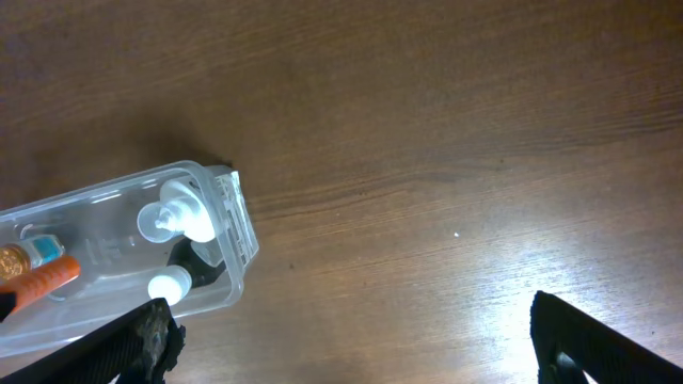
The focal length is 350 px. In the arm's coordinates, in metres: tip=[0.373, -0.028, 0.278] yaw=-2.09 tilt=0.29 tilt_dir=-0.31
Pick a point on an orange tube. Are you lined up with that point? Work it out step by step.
Orange tube: pixel (38, 282)
Spot straight below the gripper: (356, 184)
Offset right in the image: about -0.304 m
Offset up in the image: about -0.089 m
Image right, in the arm's axes = (cos(yaw), sin(yaw)) = (cos(-2.09), sin(-2.09)) = (-0.496, -0.868)
Image up, in the arm's axes = (-sin(yaw), cos(yaw)) = (0.868, -0.496)
Move = offset right * image right + offset up * image up = -0.304 * (-0.496, -0.868) + (-0.089) * (0.868, -0.496) = (0.074, 0.308) m
Goal = tip + move = (0.373, -0.028) + (0.074, 0.308) = (0.447, 0.280) m
Distance to move = sqrt(0.074^2 + 0.308^2) = 0.317 m
Lined up (within 0.02 m)? 0.317 >= 0.02, so no
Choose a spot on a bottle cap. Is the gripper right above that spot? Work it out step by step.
Bottle cap: pixel (169, 286)
Spot straight below the gripper: (356, 184)
Offset right in the image: about -0.154 m
Offset up in the image: about -0.073 m
Image right, in the arm's axes = (cos(yaw), sin(yaw)) = (cos(-2.09), sin(-2.09)) = (-0.496, -0.868)
Image up, in the arm's axes = (-sin(yaw), cos(yaw)) = (0.868, -0.496)
Move = offset right * image right + offset up * image up = -0.154 * (-0.496, -0.868) + (-0.073) * (0.868, -0.496) = (0.013, 0.170) m
Goal = tip + move = (0.373, -0.028) + (0.013, 0.170) = (0.386, 0.142) m
Distance to move = sqrt(0.013^2 + 0.170^2) = 0.170 m
Lined up (within 0.02 m)? 0.170 >= 0.02, so no
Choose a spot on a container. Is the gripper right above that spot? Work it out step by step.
Container: pixel (89, 217)
Spot straight below the gripper: (356, 184)
Offset right in the image: about -0.318 m
Offset up in the image: about -0.044 m
Image right, in the arm's axes = (cos(yaw), sin(yaw)) = (cos(-2.09), sin(-2.09)) = (-0.496, -0.868)
Image up, in the arm's axes = (-sin(yaw), cos(yaw)) = (0.868, -0.496)
Move = offset right * image right + offset up * image up = -0.318 * (-0.496, -0.868) + (-0.044) * (0.868, -0.496) = (0.120, 0.298) m
Goal = tip + move = (0.373, -0.028) + (0.120, 0.298) = (0.493, 0.270) m
Distance to move = sqrt(0.120^2 + 0.298^2) = 0.321 m
Lined up (within 0.02 m)? 0.321 >= 0.02, so no
